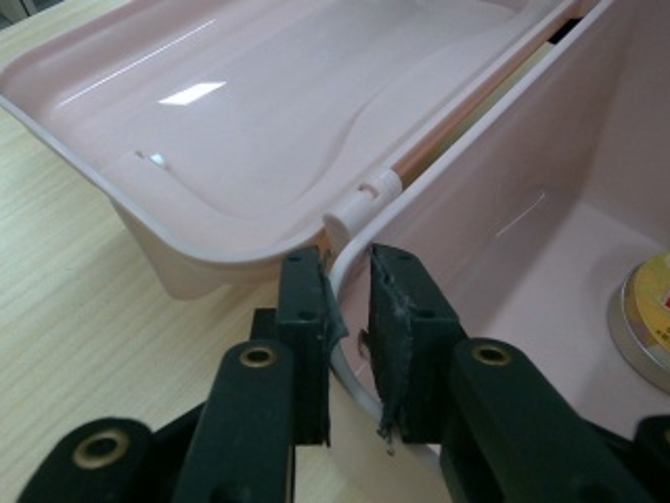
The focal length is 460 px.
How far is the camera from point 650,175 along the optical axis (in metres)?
0.239

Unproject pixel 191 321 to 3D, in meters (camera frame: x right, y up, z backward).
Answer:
(-0.073, -0.035, -0.226)

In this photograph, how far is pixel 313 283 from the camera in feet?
0.280

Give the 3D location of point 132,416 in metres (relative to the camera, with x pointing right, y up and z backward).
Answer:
(-0.091, -0.074, -0.199)

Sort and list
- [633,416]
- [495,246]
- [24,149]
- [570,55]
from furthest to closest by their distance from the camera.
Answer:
[24,149], [495,246], [633,416], [570,55]

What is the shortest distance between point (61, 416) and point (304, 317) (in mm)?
181

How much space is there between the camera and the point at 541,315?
237mm

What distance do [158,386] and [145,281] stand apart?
2.28 inches

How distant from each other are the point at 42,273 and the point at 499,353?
0.247 metres

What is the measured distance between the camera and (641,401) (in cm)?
21.7

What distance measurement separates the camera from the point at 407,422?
77mm

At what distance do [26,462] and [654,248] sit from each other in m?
0.329

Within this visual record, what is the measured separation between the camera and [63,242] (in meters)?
0.247

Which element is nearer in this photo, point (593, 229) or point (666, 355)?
point (666, 355)

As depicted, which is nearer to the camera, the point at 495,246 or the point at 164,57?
the point at 164,57

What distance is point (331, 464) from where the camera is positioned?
193 mm

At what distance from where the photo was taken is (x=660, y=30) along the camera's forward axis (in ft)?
0.661
